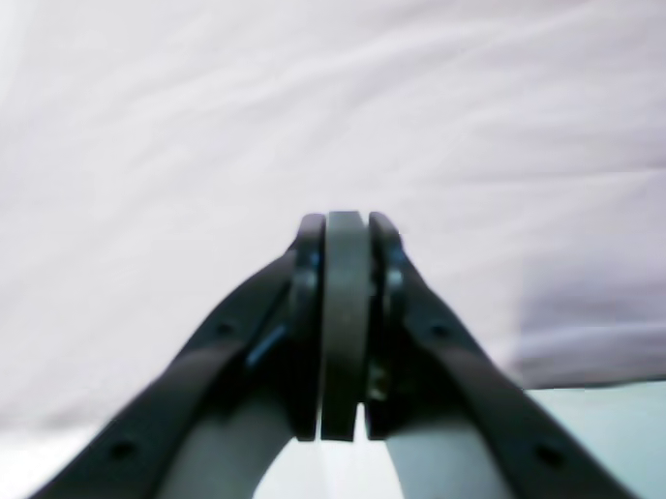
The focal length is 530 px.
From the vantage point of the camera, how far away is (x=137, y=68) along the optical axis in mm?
254

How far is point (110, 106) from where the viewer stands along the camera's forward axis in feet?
0.819

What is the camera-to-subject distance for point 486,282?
0.195 m

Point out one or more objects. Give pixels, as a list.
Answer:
- shirt (493, 119)

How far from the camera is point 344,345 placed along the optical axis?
0.092 m

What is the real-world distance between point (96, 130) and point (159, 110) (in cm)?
3.0

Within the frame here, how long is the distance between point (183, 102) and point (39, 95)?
72mm

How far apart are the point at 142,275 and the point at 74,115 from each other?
8.8cm

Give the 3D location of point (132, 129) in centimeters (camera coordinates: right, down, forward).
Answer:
(-9.1, -5.4, 24.5)

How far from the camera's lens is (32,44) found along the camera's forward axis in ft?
0.873

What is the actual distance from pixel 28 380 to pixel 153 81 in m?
0.143

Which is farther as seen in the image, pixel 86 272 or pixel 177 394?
pixel 86 272

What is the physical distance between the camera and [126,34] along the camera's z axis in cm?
26.0

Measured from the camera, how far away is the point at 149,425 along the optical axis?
0.064m

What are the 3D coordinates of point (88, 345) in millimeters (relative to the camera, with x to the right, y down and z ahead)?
(-101, 40, 219)

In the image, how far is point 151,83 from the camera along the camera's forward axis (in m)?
0.251

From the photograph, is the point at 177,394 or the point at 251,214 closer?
the point at 177,394
